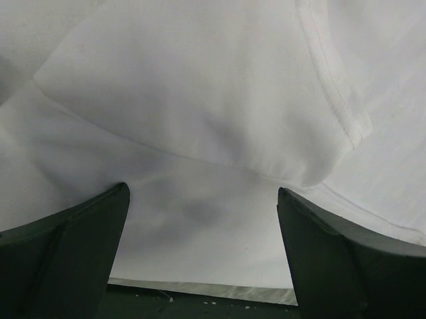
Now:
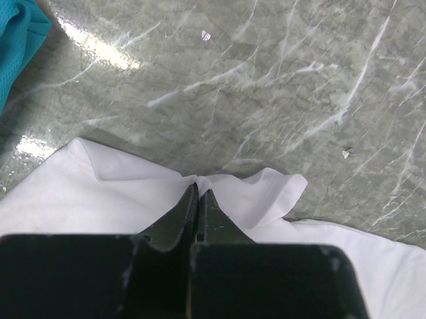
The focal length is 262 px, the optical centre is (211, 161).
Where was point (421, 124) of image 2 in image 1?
out of view
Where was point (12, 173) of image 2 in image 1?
out of view
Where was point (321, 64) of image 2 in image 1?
out of view
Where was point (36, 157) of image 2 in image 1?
out of view
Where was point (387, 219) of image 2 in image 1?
out of view
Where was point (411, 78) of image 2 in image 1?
out of view
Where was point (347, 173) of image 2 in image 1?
out of view
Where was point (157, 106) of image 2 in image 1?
out of view
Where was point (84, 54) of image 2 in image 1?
out of view
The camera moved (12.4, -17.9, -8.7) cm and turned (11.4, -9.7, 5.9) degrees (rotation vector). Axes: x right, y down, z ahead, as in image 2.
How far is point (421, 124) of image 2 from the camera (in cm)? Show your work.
Match in image 1: out of view, so can't triangulate
Depth by eye ≈ 28.0 cm
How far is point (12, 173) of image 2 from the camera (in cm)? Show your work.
Match in image 1: out of view, so can't triangulate
Depth by eye ≈ 17.8 cm
